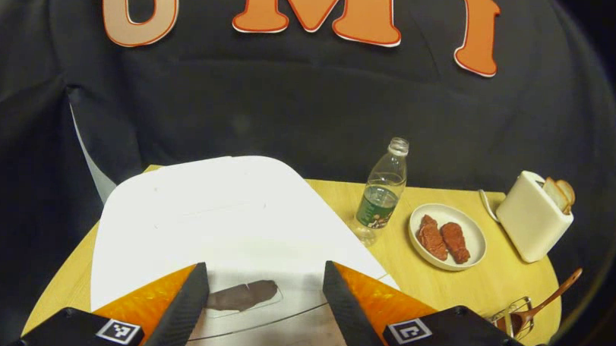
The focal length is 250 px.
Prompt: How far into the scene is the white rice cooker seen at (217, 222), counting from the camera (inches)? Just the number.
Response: 8.3

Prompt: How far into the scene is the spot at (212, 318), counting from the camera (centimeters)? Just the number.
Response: 12.7

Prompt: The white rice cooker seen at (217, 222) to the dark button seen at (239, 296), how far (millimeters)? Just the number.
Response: 88

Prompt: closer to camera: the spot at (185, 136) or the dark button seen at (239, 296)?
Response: dark button seen at (239, 296)

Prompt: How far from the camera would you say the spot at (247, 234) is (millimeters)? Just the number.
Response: 204

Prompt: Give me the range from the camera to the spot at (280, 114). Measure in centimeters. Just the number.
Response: 55.9

